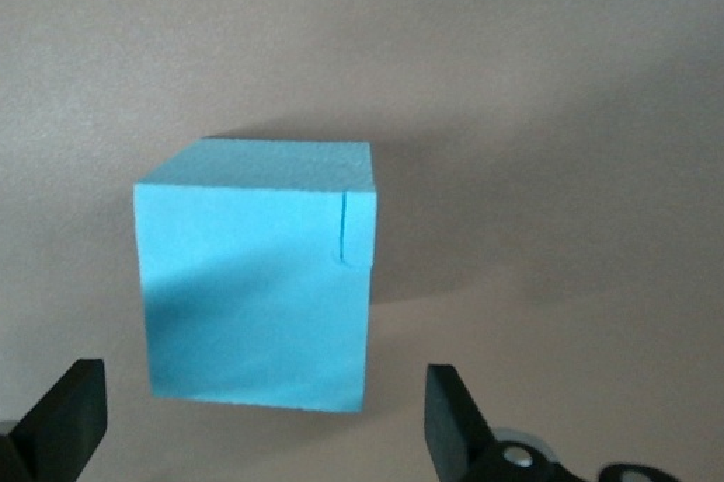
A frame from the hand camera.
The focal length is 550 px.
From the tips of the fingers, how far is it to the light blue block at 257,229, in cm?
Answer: ~6 centimeters
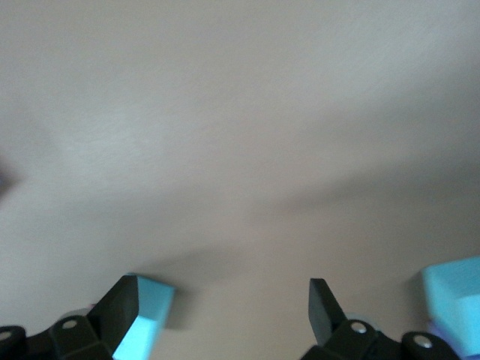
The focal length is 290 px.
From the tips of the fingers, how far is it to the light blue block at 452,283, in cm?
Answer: ~25 centimeters
